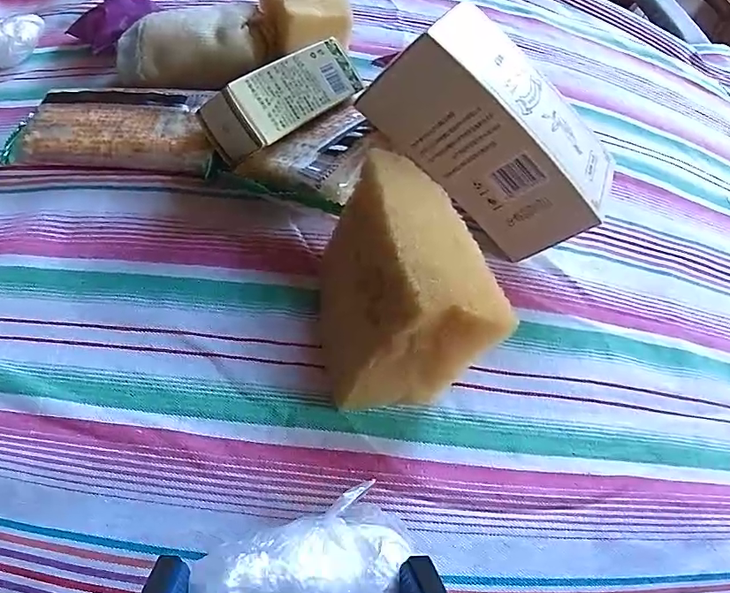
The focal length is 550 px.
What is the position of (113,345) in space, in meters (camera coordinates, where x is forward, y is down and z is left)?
(0.179, 0.015, 0.089)

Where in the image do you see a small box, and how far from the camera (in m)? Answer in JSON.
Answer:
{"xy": [283, 94], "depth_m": 0.214}

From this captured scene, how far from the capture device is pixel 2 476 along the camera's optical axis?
0.470 ft

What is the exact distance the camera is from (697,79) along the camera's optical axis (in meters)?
0.41

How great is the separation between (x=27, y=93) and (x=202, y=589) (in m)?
0.29

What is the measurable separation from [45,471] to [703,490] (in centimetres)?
25.2

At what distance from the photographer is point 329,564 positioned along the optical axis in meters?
0.11

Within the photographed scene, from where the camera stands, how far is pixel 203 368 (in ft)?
0.59

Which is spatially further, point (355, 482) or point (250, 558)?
point (355, 482)

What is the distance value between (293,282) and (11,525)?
134mm

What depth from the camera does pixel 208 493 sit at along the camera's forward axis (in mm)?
154

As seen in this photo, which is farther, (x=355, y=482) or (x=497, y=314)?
(x=355, y=482)

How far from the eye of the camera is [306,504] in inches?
6.21

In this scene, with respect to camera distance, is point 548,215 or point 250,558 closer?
point 250,558

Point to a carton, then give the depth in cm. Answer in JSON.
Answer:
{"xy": [490, 125], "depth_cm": 19.2}

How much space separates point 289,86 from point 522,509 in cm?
18.6

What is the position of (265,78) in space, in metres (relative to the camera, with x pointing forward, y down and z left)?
(0.210, -0.092, 0.037)

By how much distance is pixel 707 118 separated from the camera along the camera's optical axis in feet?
1.23

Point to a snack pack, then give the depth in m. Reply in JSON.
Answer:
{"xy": [110, 133], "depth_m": 0.219}

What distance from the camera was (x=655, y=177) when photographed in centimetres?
30.0
